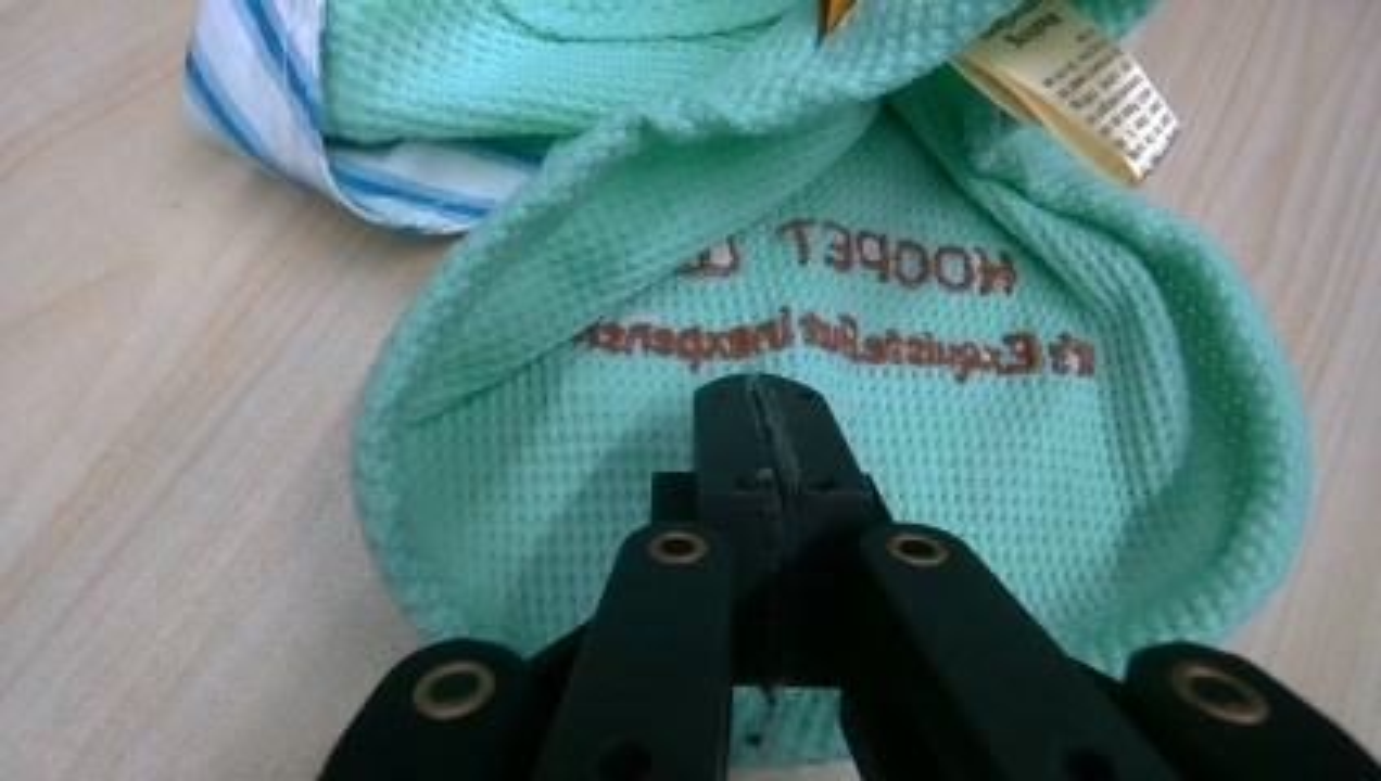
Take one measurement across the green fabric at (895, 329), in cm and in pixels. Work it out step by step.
Real size ≈ 12.5 cm
Opposite edges: (406, 314), (1272, 342)
Size in pixels = √((1272 - 406)² + (342 - 314)²) = 866 px
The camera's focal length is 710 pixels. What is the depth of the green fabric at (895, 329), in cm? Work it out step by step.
Distance = focal length × real size / size in pixels = 710 × 12.5 / 866 = 10.2 cm
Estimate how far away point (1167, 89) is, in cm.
15.1
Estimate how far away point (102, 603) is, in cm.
9.8
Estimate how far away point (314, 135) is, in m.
0.104
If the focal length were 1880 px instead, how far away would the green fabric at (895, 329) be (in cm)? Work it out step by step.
Distance = focal length × real size / size in pixels = 1880 × 12.5 / 866 = 27.1 cm
